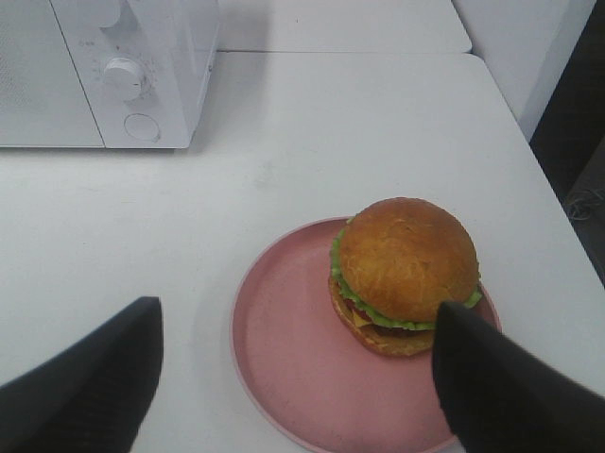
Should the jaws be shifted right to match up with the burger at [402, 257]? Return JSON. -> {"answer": true}
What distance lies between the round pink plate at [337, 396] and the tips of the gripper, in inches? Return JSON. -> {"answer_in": 9.8}
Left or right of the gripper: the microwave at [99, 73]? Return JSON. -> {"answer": "left"}
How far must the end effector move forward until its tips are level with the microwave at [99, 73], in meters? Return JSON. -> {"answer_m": 0.374}
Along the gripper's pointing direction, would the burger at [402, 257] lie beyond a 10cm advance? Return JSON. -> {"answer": true}
